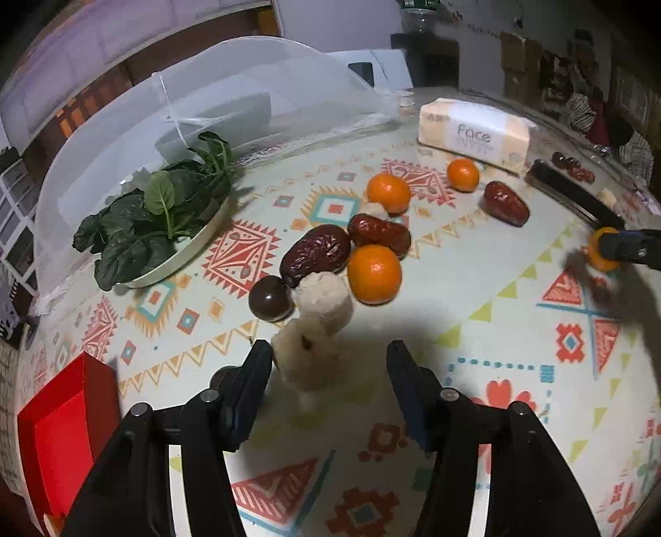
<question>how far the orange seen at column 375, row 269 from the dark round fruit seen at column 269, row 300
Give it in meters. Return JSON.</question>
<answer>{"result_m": 0.064}</answer>
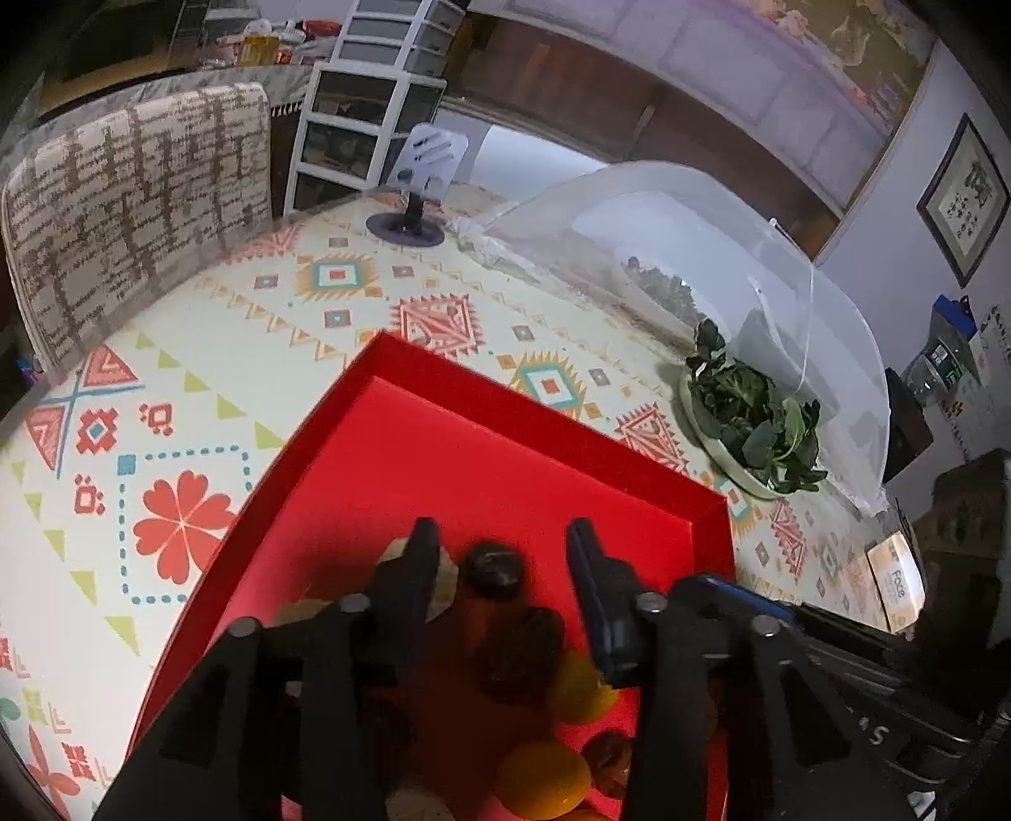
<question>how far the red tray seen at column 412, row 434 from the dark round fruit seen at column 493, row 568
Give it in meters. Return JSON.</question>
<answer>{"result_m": 0.083}</answer>
